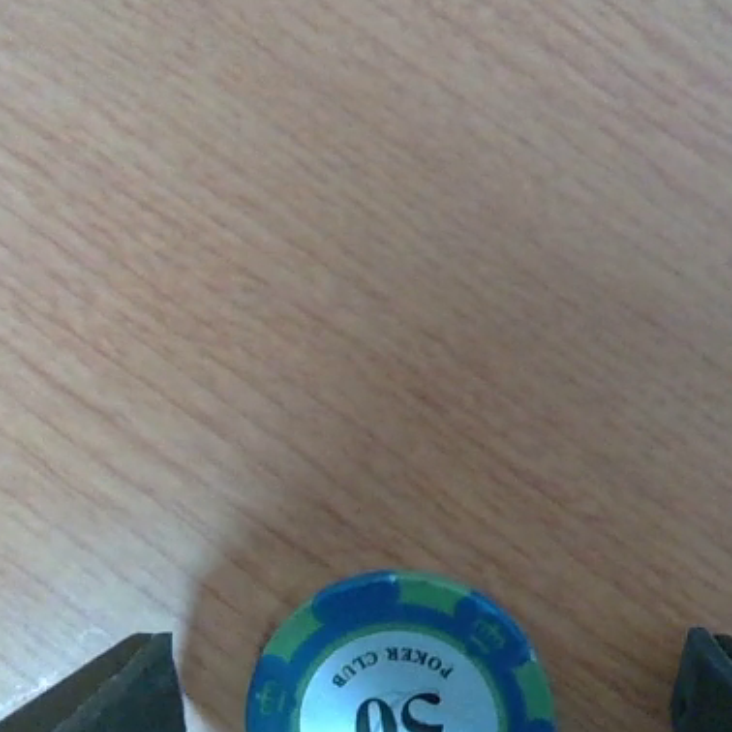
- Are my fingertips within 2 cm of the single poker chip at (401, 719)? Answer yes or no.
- Yes
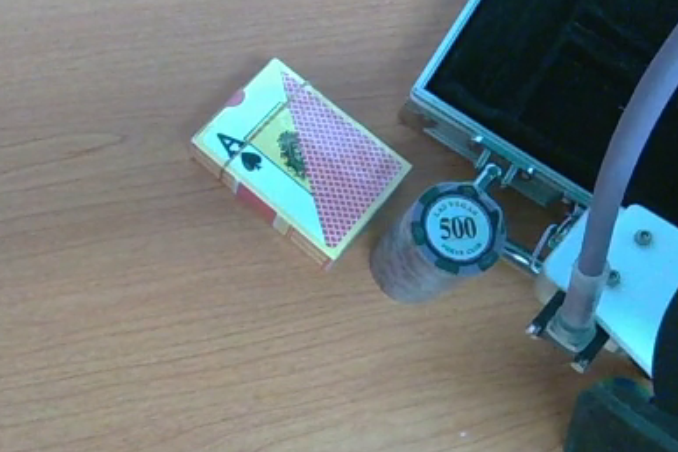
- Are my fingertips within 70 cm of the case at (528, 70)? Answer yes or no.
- Yes
